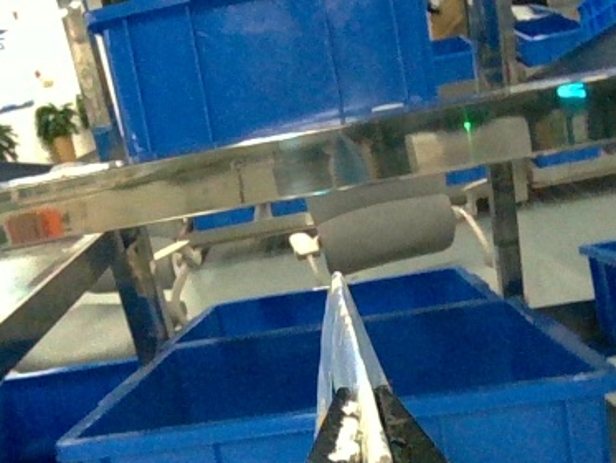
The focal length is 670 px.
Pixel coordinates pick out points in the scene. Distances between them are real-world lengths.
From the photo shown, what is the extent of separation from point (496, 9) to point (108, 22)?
0.605 meters

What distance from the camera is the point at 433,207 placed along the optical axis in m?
1.920

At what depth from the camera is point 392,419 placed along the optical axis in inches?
3.40

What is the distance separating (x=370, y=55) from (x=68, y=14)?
2.014ft

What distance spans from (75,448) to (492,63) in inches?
33.77

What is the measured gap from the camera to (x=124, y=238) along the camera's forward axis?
3.832 ft

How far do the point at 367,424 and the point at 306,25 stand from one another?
642mm

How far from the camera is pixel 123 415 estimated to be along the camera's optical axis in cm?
67.5

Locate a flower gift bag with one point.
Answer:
(349, 356)

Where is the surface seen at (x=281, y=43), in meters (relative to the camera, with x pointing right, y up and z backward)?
(-0.027, 0.192, -0.691)

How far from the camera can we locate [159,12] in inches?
27.36

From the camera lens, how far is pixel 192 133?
715 millimetres

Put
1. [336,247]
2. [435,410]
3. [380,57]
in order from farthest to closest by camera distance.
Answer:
1. [336,247]
2. [380,57]
3. [435,410]

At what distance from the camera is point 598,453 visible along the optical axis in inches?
21.14

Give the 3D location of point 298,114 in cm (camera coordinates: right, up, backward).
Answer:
(-1.0, 12.2, -70.5)

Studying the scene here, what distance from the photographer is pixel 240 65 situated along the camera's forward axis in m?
0.699

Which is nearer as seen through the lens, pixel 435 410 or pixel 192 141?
pixel 435 410

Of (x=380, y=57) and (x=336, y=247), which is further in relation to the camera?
(x=336, y=247)
